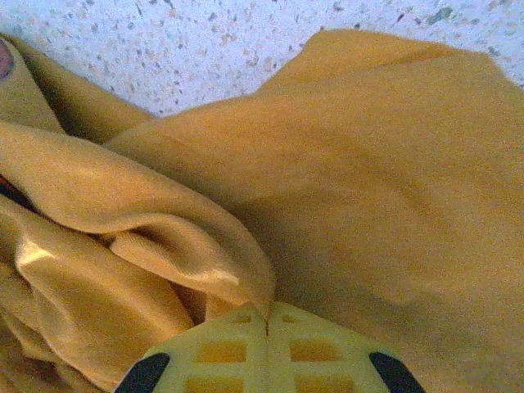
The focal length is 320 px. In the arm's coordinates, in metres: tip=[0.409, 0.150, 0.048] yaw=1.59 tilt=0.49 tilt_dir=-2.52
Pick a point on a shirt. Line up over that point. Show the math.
Shirt: at (246, 271)
Spot straight below the gripper: (286, 292)
Error right in the image ≈ -0.005 m
Error up in the image ≈ 0.014 m
Image right, in the arm's axes = (cos(yaw), sin(yaw)) = (cos(1.59), sin(1.59)) = (-0.019, 1.000)
Image up, in the arm's axes = (-sin(yaw), cos(yaw)) = (-1.000, -0.019)
Move = error right · image right + error up · image up = -0.005 · (-0.019, 1.000) + 0.014 · (-1.000, -0.019) = (-0.014, -0.005) m
New position = tip + move = (0.409, 0.150) + (-0.014, -0.005) = (0.395, 0.145) m
Distance to move = √((-0.014)² + (-0.005)²) = 0.015 m
Lined up before the move (within 0.02 m)? 0.015 < 0.02, so yes
